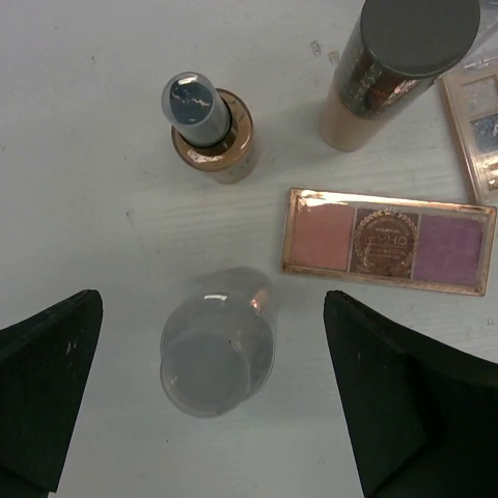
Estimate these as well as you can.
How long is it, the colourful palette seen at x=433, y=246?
106mm
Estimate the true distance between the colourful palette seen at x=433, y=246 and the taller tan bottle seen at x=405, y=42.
132mm
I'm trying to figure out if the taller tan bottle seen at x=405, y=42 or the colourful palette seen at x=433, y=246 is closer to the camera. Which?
the taller tan bottle
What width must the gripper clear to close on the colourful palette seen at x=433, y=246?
44mm
